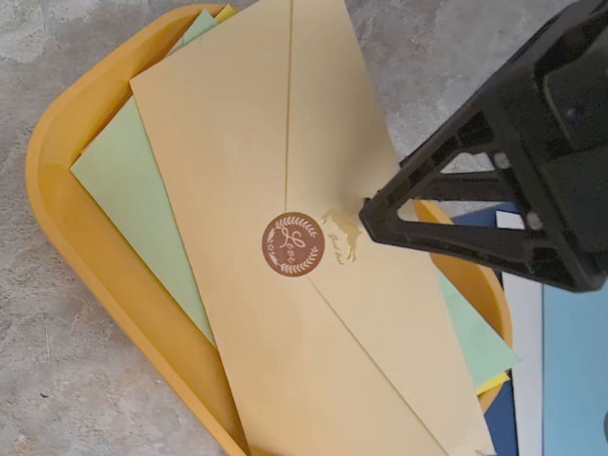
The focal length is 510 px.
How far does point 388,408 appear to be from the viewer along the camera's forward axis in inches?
10.98

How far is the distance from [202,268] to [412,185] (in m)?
0.112

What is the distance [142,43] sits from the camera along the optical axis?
0.271m

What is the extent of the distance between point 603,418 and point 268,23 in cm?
31.4

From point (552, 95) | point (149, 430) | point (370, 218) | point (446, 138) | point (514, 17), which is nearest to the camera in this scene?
point (552, 95)

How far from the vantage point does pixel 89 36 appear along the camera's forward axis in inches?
12.22

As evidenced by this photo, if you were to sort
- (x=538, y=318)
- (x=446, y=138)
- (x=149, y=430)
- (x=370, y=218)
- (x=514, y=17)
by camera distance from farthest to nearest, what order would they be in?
1. (x=514, y=17)
2. (x=538, y=318)
3. (x=149, y=430)
4. (x=370, y=218)
5. (x=446, y=138)

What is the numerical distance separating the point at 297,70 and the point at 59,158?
5.11 inches

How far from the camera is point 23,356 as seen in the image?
0.806 feet

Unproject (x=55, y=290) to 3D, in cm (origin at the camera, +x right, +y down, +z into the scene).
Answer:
(-13.6, 3.2, 26.2)

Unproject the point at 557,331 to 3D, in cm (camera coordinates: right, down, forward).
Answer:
(15.2, 6.4, 40.4)

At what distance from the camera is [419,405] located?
0.913 feet

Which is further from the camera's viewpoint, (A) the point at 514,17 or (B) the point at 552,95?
(A) the point at 514,17

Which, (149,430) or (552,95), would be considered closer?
(552,95)

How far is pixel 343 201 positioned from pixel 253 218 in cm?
4.4

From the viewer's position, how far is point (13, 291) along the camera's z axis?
25.1 cm

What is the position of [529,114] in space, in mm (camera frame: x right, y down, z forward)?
(64, -32, 197)

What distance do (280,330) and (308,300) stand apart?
0.070ft

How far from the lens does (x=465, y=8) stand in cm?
44.7

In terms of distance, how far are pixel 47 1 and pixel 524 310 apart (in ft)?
1.178

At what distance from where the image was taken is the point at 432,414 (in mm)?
278

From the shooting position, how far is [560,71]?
0.615 feet
